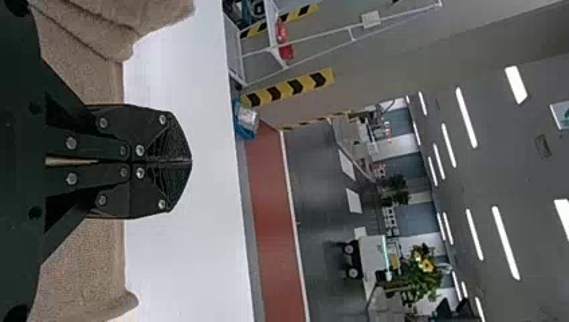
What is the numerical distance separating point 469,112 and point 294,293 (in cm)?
508.4

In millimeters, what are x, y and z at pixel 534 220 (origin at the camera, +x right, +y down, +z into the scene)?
(3330, 826, 3909)

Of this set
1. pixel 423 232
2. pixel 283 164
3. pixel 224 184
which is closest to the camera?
pixel 224 184

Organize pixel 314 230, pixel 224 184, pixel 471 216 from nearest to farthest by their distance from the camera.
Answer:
1. pixel 224 184
2. pixel 314 230
3. pixel 471 216

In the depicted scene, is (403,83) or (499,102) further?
(499,102)

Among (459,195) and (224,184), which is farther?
(459,195)

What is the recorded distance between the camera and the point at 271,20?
215.7 cm

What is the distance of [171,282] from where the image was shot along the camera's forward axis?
33.1 cm

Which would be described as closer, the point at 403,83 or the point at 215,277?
the point at 215,277

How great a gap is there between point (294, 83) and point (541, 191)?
342.4 centimetres

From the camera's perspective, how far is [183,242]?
364 millimetres

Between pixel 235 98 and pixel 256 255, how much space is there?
1.253 metres

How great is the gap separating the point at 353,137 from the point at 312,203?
11.818ft

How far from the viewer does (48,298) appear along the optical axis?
0.210 meters

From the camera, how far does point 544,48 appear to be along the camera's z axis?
225.3cm

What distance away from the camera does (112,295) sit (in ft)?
0.826

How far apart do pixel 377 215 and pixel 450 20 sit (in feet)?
35.988

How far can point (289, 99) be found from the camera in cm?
250.4

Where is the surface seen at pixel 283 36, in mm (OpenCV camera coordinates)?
(-39, -931, 2199)

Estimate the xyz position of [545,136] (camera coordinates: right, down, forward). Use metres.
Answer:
(2.810, -0.259, 3.161)

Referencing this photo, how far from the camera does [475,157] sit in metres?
5.919

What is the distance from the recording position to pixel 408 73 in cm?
232.5

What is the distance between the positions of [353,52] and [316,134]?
9.534 ft
